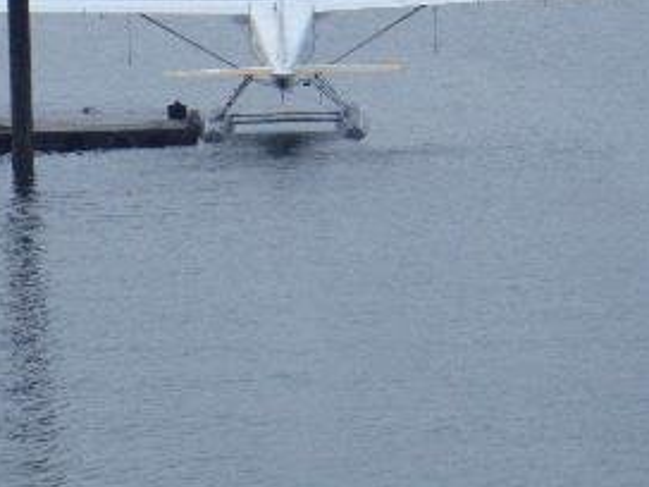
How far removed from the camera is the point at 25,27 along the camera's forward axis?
5093 cm

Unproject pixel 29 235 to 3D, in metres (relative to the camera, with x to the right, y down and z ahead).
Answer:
(-5.63, -0.16, 47.91)

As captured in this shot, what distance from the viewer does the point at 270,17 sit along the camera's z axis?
66.2 meters

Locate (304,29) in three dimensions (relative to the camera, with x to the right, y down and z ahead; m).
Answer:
(-0.53, -5.53, 65.10)

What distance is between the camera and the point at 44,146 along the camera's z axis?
58.3 meters

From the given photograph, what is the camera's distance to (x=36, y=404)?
34.2m

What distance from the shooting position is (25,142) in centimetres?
5291

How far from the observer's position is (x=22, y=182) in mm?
53010

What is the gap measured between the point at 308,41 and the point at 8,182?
13483 millimetres

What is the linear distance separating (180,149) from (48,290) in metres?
17.9

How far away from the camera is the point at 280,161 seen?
59.0 m

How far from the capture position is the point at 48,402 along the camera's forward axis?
34.3m

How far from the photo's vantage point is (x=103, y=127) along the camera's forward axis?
193 ft

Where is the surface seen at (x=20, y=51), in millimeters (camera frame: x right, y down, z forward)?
(-6188, -3908, 51025)
